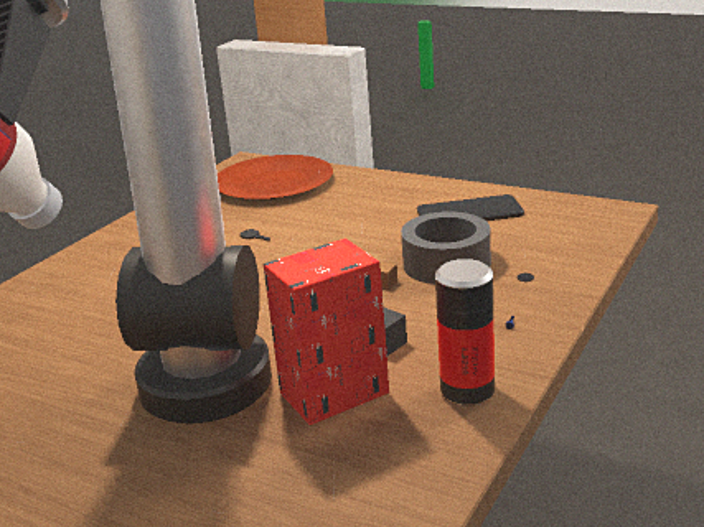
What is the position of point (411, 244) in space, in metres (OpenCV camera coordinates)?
(0.072, -0.023, 1.088)

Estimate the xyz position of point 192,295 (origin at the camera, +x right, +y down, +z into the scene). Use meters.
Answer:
(-0.146, 0.029, 0.839)

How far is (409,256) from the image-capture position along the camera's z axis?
109.9cm

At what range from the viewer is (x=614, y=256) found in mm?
1119

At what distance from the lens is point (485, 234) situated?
1092 mm

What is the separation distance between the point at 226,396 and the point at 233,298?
0.100 m

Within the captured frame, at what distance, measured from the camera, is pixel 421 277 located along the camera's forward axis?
109.7 centimetres

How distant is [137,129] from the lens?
789 millimetres

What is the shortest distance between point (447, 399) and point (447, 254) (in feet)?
0.796

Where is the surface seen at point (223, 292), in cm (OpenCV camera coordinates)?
(-11.7, 2.6, 83.5)

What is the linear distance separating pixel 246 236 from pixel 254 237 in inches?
0.45

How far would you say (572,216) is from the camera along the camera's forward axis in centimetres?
123.4

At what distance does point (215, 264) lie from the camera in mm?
848

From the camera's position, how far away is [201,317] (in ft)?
2.758

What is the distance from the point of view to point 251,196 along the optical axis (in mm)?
1353
